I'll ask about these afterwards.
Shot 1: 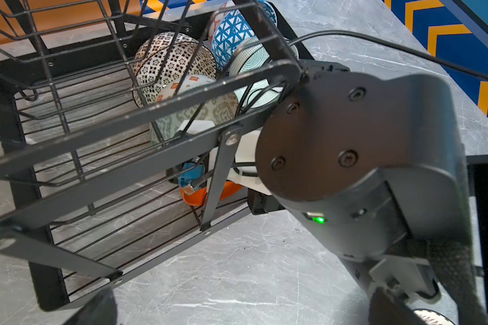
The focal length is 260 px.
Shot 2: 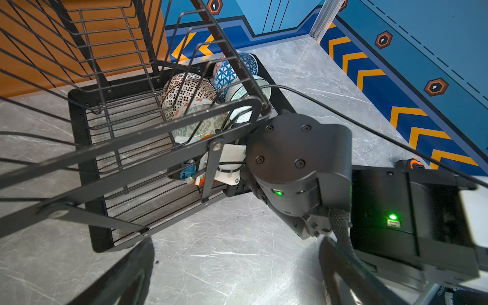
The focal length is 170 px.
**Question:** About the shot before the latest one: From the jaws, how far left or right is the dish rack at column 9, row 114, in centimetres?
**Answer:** left 28.3 cm

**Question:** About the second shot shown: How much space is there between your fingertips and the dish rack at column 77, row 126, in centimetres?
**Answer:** about 35.7 cm

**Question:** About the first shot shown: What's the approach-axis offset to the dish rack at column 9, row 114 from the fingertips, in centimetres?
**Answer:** about 24.8 cm

